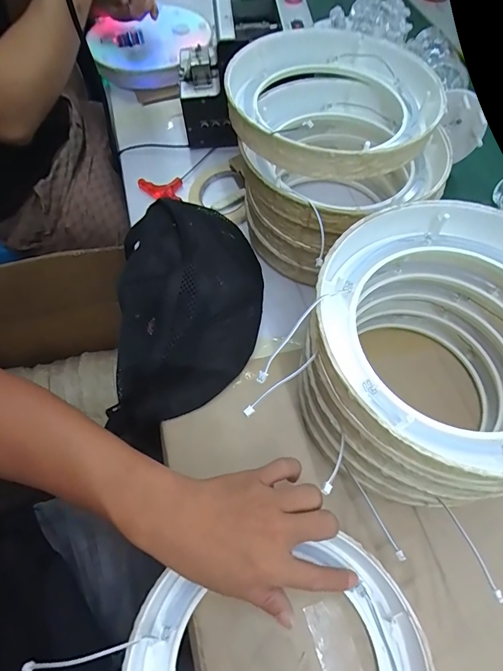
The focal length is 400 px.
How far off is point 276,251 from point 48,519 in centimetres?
41.4

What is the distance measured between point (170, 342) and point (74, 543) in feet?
0.87

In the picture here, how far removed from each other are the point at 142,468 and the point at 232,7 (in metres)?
0.57

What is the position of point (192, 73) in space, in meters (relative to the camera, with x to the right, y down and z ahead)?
(-0.079, -0.352, 0.541)

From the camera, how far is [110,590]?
1.439ft

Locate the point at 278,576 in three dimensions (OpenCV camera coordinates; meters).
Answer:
(0.019, 0.173, 0.290)

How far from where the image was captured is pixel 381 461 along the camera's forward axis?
0.29 meters

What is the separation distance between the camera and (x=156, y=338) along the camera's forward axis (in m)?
0.40

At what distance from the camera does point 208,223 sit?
487mm

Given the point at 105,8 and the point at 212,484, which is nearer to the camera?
the point at 212,484

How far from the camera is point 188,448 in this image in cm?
39.7

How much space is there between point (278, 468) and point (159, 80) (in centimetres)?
66.3

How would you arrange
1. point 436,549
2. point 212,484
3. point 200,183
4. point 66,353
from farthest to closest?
point 66,353, point 200,183, point 436,549, point 212,484

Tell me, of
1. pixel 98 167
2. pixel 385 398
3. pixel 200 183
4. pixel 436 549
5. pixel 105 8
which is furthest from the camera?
pixel 98 167

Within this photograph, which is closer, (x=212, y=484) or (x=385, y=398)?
(x=385, y=398)

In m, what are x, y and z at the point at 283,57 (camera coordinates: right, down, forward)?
(0.036, -0.308, 0.447)

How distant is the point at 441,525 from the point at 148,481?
0.26 m

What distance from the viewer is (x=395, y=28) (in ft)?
2.21

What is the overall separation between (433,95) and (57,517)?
0.62 meters

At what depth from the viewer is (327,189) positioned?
0.56m

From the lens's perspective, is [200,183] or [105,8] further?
[105,8]

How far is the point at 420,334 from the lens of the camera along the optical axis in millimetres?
443

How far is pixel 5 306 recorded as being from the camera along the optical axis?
737 millimetres
